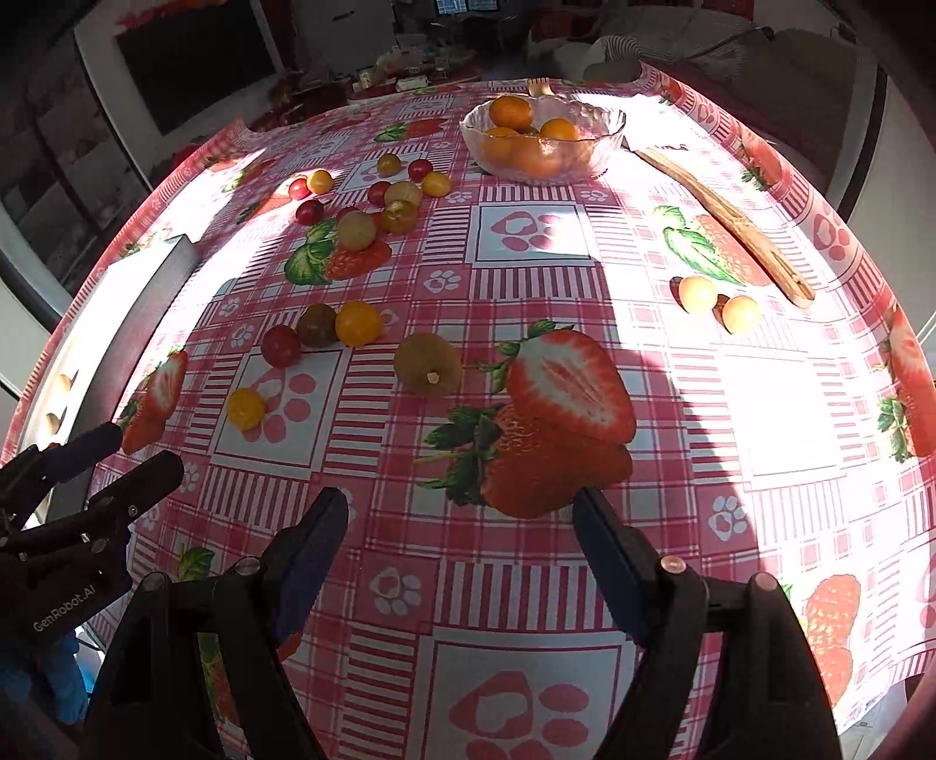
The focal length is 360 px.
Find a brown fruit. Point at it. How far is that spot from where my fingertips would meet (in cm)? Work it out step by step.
Where the fingertips would meet: pixel (461, 498), depth ≈ 12.9 cm
Brown fruit: pixel (426, 361), depth ≈ 13.4 cm
Forward = object depth − fingertip depth = 13.4 − 12.9 = 0.5 cm
Right of the fingertips ≈ -1.3 cm
Down from the fingertips ≈ -5.1 cm
Straight-line distance = √(forward² + right² + down²) = √(0.5² + (-1.3)² + (-5.1)²) = 5.3 cm
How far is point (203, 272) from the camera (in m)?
0.25
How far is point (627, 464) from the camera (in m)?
0.12
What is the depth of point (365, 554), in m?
0.12
